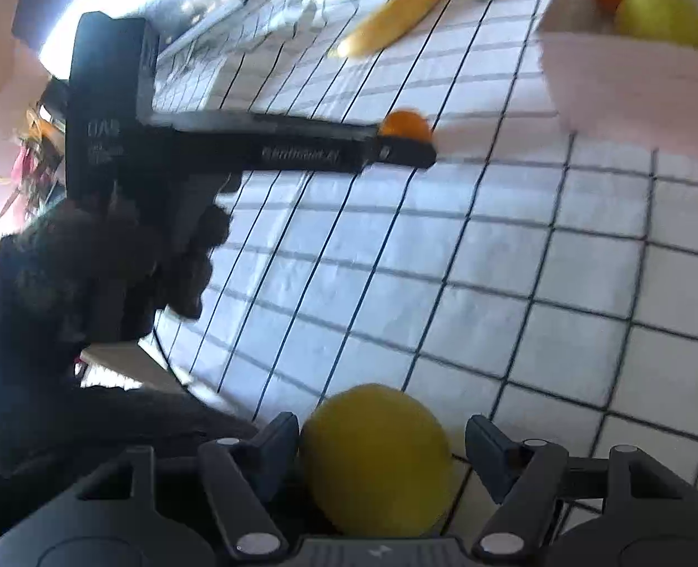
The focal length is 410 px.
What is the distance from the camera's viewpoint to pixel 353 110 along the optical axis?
1.065 feet

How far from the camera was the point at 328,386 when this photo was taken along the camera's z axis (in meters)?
0.23

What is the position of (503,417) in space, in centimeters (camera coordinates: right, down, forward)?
(6.7, 5.7, 16.3)

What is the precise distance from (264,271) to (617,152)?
24.7 centimetres

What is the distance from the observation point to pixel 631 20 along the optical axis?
0.14m

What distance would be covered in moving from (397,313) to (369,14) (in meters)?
0.38

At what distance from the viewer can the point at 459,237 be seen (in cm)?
21.4

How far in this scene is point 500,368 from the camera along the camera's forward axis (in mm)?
173

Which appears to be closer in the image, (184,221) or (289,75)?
(184,221)

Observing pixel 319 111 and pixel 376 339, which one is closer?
pixel 376 339

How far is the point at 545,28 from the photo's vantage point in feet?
0.49

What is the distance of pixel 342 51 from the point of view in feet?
1.15

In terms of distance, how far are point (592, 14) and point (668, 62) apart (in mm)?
108

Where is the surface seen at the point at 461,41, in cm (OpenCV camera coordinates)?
(8.6, -19.9, 28.6)

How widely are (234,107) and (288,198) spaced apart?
0.23 m

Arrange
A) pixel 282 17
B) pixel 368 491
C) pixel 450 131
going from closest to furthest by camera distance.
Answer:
1. pixel 368 491
2. pixel 450 131
3. pixel 282 17

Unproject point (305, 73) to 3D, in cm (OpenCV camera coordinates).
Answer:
(-5.1, -23.3, 41.5)

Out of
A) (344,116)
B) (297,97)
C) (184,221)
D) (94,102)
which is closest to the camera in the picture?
(94,102)

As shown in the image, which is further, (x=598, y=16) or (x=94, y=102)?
(x=598, y=16)

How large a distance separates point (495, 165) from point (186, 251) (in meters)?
0.17

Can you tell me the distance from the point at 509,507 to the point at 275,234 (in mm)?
279

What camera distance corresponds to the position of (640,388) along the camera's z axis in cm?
13.2

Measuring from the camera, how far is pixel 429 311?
0.21 m
